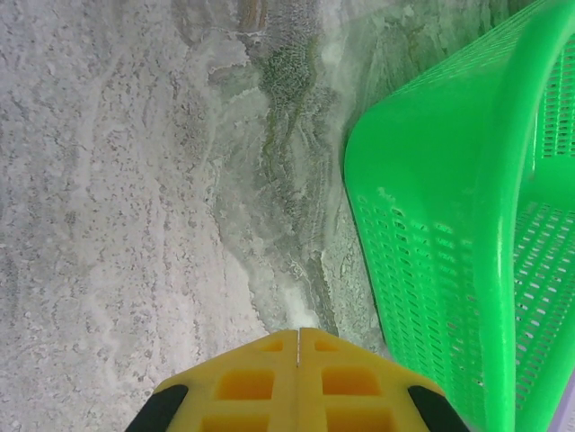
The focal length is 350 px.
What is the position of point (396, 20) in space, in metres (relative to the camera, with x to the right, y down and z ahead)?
(0.062, -0.116, 0.207)

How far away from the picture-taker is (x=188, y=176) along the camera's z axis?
5.45 inches

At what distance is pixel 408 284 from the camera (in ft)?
0.59

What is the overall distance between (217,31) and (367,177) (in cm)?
9.2

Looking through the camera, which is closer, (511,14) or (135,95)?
(135,95)

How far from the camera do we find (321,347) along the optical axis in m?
0.08

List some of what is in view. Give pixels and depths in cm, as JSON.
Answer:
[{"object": "green basket", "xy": [422, 270], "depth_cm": 16.1}]

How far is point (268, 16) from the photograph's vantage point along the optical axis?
0.488ft

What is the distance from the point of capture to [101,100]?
0.11 metres

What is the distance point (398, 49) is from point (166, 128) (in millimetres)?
155

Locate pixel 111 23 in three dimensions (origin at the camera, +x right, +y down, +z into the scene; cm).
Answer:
(-5.8, -6.2, 11.2)

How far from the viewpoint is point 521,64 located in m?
0.10

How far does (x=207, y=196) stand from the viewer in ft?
0.48

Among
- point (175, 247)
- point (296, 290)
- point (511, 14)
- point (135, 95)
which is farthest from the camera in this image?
point (511, 14)

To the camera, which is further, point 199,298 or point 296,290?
point 296,290

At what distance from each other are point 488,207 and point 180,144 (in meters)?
0.11

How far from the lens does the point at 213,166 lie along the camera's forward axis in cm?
14.5

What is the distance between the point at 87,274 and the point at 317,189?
11.3 cm
